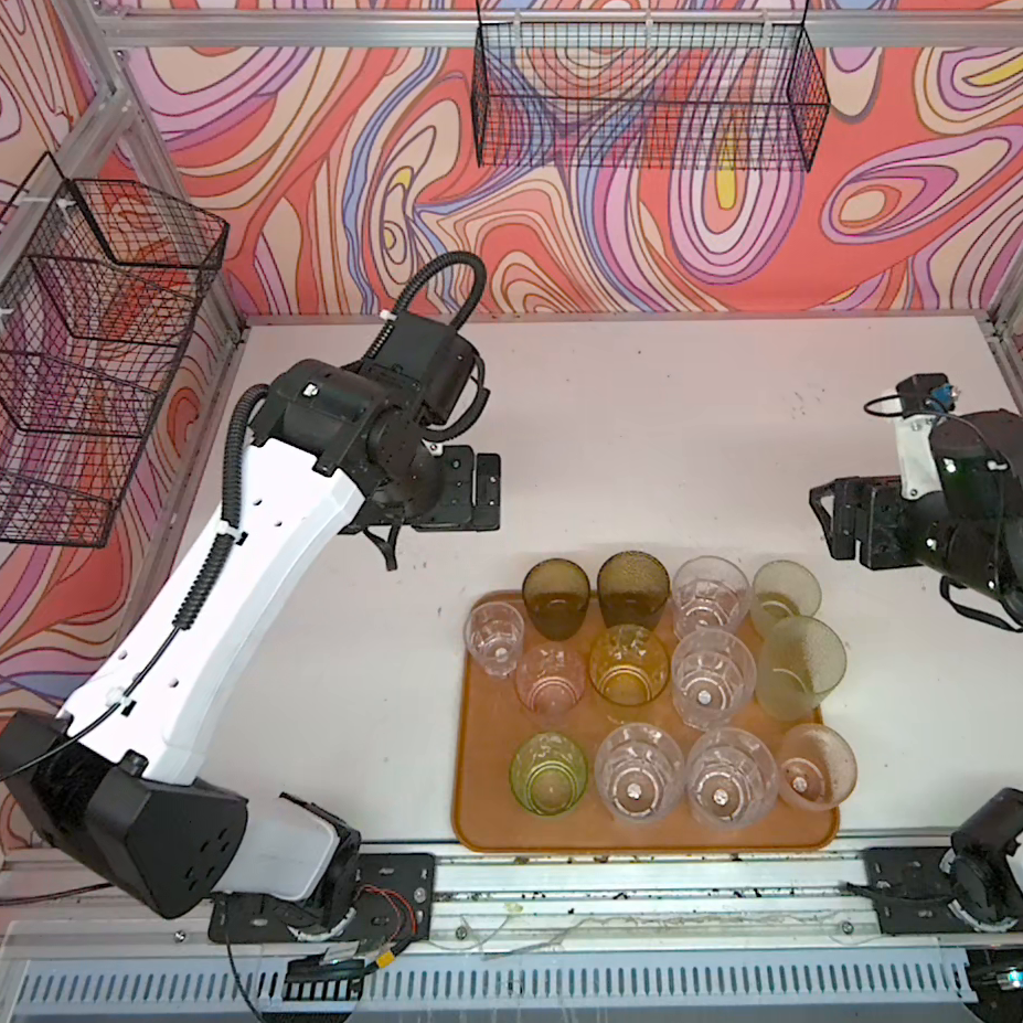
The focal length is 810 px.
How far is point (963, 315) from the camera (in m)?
1.259
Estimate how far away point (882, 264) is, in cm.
120.1
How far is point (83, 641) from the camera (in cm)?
90.5
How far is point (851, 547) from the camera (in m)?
0.638
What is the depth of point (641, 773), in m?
0.814
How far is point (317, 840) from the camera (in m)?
0.625
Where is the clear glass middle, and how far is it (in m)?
(706, 587), 0.905 m
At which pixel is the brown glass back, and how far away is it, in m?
(558, 595), 0.903 m
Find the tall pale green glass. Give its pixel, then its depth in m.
(800, 662), 0.876 m
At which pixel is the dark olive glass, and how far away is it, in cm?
(631, 586), 90.7 cm
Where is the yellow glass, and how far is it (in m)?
(629, 667), 0.879 m
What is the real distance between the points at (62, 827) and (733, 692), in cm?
61.9
